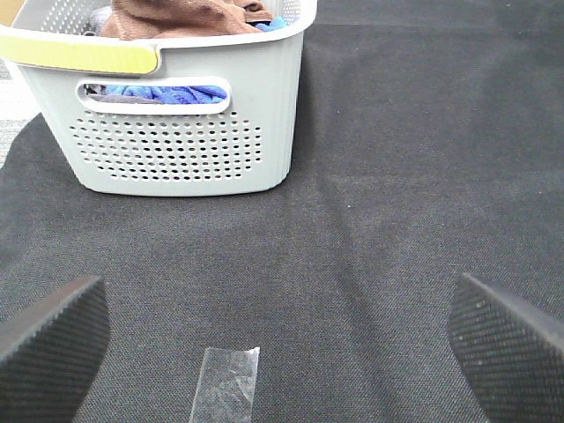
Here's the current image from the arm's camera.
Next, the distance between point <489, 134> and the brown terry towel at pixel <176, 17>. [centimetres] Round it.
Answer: 40
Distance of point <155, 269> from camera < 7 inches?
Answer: nope
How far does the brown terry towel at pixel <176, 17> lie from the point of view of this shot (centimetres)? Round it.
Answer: 51
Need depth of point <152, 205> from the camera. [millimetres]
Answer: 467
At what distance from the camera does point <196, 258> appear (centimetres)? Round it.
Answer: 42
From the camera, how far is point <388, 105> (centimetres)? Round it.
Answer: 58
